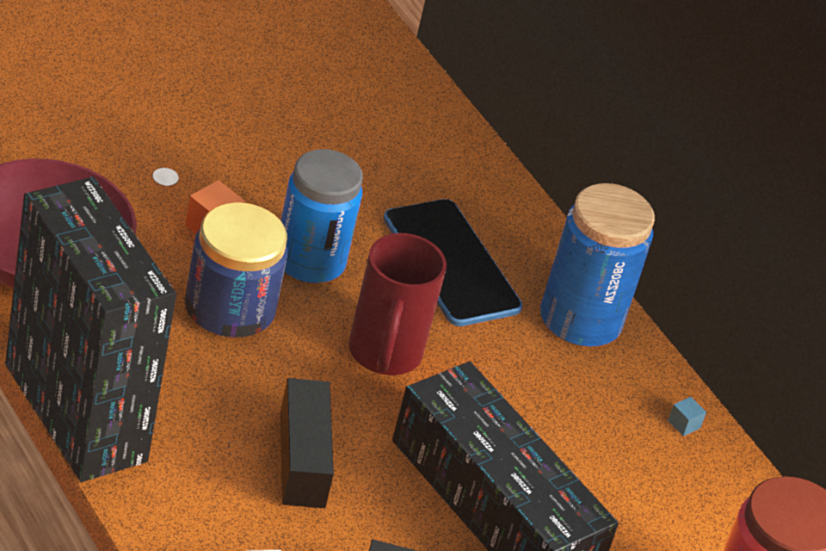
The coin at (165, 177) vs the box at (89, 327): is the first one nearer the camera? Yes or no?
no

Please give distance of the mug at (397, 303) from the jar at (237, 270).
about 14 centimetres

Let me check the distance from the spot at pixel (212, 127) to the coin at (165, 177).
about 9 centimetres

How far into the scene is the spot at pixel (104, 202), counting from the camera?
about 211 centimetres

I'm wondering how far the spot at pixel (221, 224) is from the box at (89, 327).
about 25 centimetres

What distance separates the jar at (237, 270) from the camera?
about 225 centimetres

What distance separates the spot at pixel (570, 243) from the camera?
about 232 centimetres

